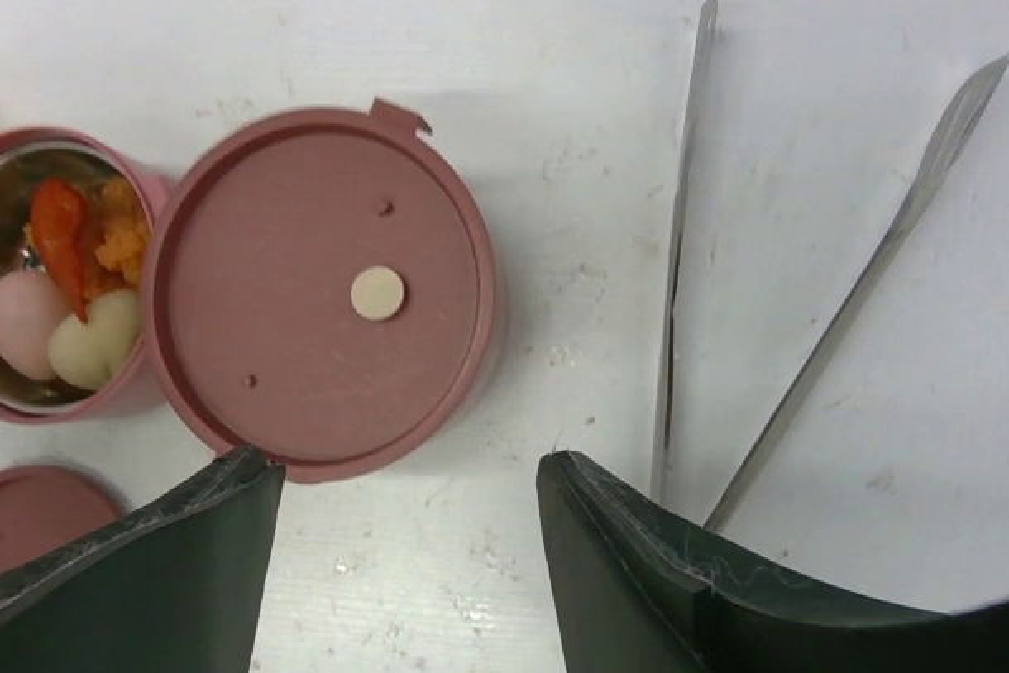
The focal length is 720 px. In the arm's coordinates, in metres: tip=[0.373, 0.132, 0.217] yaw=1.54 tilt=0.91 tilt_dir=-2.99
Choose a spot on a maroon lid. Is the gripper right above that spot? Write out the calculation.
Maroon lid: pixel (30, 510)
Going straight down, the gripper lands at: (507, 414)
Offset right in the picture ~ -0.273 m
Offset up in the picture ~ -0.059 m
Picture right, in the arm's axes = (cos(yaw), sin(yaw)) = (cos(1.54), sin(1.54)) = (0.031, 1.000)
Picture up, in the arm's axes = (-sin(yaw), cos(yaw)) = (-1.000, 0.031)
Move = offset right * picture right + offset up * picture up = -0.273 * (0.031, 1.000) + (-0.059) * (-1.000, 0.031) = (0.051, -0.275) m
Goal = tip + move = (0.373, 0.132) + (0.051, -0.275) = (0.424, -0.143) m
Distance to move = sqrt(0.051**2 + (-0.275)**2) = 0.280 m
Lined up (within 0.02 m)? 0.280 >= 0.02, so no
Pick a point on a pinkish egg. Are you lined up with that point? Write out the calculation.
Pinkish egg: pixel (27, 308)
Going straight down, the gripper lands at: (507, 414)
Offset right in the picture ~ -0.242 m
Offset up in the picture ~ 0.053 m
Picture right, in the arm's axes = (cos(yaw), sin(yaw)) = (cos(1.54), sin(1.54)) = (0.031, 1.000)
Picture up, in the arm's axes = (-sin(yaw), cos(yaw)) = (-1.000, 0.031)
Move = offset right * picture right + offset up * picture up = -0.242 * (0.031, 1.000) + 0.053 * (-1.000, 0.031) = (-0.061, -0.240) m
Goal = tip + move = (0.373, 0.132) + (-0.061, -0.240) = (0.312, -0.108) m
Distance to move = sqrt((-0.061)**2 + (-0.240)**2) = 0.248 m
Lined up (within 0.02 m)? 0.248 >= 0.02, so no
